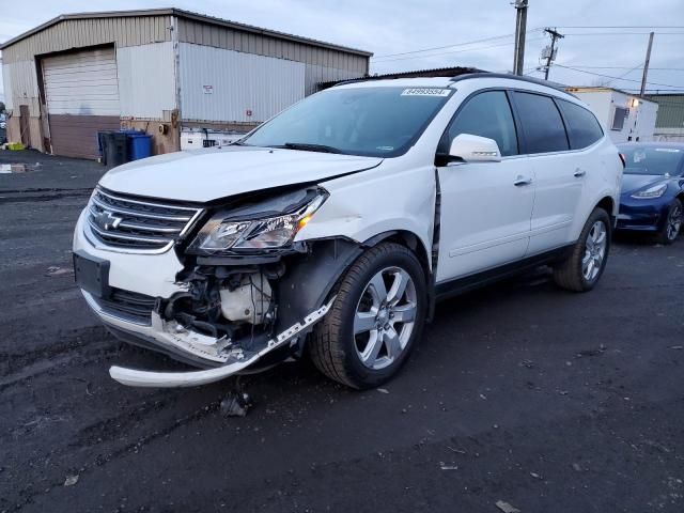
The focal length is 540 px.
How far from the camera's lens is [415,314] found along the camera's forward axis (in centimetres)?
338

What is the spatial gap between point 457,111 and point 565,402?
6.44 feet

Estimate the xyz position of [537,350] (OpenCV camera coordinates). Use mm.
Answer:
(1432, 687, 3971)

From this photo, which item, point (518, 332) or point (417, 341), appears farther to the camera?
point (518, 332)

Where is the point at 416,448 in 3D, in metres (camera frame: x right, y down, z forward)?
(0.37, 0.96, 2.71)

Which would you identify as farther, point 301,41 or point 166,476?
point 301,41

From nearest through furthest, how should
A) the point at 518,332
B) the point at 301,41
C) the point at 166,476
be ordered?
the point at 166,476, the point at 518,332, the point at 301,41

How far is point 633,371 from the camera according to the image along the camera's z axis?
12.1ft

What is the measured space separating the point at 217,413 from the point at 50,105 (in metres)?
23.6

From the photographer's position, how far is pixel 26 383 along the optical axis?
10.4ft

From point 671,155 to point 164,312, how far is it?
30.1 feet

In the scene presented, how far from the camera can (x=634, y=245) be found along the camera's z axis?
26.7 ft

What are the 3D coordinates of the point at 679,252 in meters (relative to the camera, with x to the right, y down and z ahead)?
(4.79, -0.05, 7.68)

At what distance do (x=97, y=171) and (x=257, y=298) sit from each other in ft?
51.4

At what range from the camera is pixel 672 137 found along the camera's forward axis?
4978 cm

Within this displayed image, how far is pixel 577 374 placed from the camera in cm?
360

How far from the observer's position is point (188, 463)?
2.54 metres

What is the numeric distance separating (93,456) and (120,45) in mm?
18064

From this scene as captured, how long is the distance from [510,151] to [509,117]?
0.29 metres

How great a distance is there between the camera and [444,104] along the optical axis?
357 cm

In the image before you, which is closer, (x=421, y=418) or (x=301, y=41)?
(x=421, y=418)

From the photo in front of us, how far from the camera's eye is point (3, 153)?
22.2 m

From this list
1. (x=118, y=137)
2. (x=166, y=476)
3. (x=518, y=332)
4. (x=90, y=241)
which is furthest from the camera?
(x=118, y=137)
